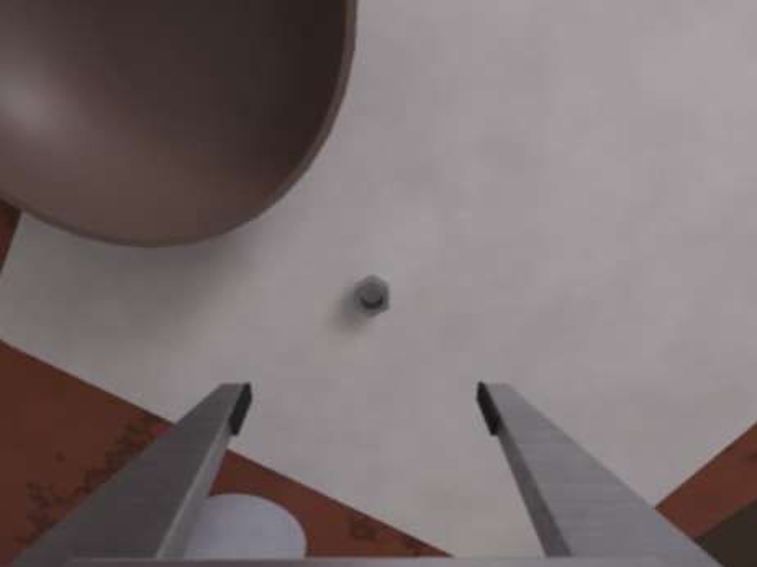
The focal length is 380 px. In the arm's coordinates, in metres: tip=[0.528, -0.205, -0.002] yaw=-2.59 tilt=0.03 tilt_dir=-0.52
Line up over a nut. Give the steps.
Nut: pixel (371, 305)
Where the gripper would land: (366, 287)
Error right in the picture ≈ 0.002 m
Error up in the picture ≈ -0.007 m
Picture right, in the arm's axes = (cos(yaw), sin(yaw)) = (cos(-2.59), sin(-2.59)) = (-0.852, -0.524)
Picture up, in the arm's axes = (-sin(yaw), cos(yaw)) = (0.524, -0.852)
Move = error right * picture right + error up * picture up = 0.002 * (-0.852, -0.524) + (-0.007) * (0.524, -0.852) = (-0.005, 0.005) m
Goal = tip + move = (0.528, -0.205) + (-0.005, 0.005) = (0.523, -0.200) m
Length of the move = sqrt((-0.005)^2 + 0.005^2) = 0.007 m
Lined up to begin with (within 0.02 m)? 0.007 < 0.02, so yes
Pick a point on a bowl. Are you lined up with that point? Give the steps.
Bowl: pixel (146, 81)
Where the gripper would land: (366, 287)
Error right in the picture ≈ -0.087 m
Error up in the picture ≈ 0.089 m
Picture right, in the arm's axes = (cos(yaw), sin(yaw)) = (cos(-2.59), sin(-2.59)) = (-0.852, -0.524)
Picture up, in the arm's axes = (-sin(yaw), cos(yaw)) = (0.524, -0.852)
Move = error right * picture right + error up * picture up = -0.087 * (-0.852, -0.524) + 0.089 * (0.524, -0.852) = (0.121, -0.030) m
Goal = tip + move = (0.528, -0.205) + (0.121, -0.030) = (0.649, -0.235) m
Length of the move = sqrt(0.121^2 + (-0.030)^2) = 0.125 m
Lined up (within 0.02 m)? 0.125 >= 0.02, so no
